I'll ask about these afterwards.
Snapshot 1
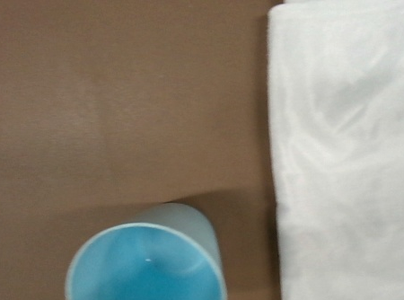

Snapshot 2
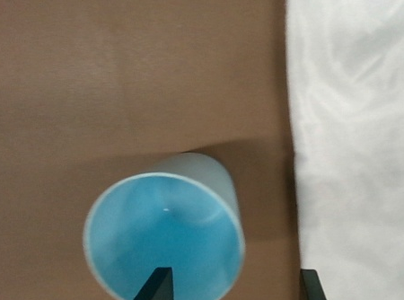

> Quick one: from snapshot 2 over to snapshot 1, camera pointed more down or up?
up
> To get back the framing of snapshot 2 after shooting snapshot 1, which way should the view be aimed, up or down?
down
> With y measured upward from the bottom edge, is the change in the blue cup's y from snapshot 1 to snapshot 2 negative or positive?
positive
